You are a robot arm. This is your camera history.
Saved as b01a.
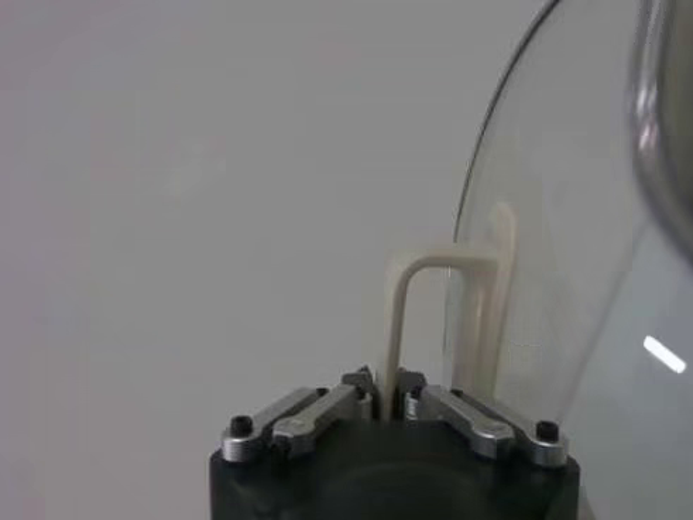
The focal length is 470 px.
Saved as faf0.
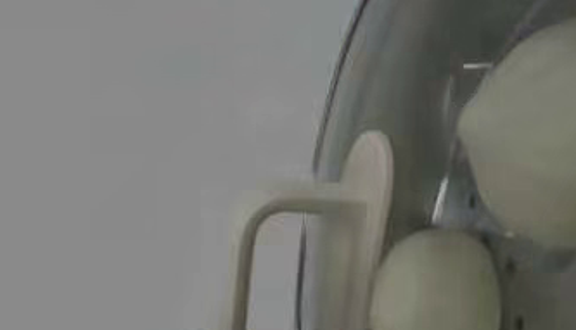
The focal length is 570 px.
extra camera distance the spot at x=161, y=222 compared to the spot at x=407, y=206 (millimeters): 244
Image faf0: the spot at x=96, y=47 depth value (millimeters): 521
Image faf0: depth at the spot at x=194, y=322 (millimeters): 575
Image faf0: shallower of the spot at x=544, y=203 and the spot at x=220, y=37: spot at x=544, y=203
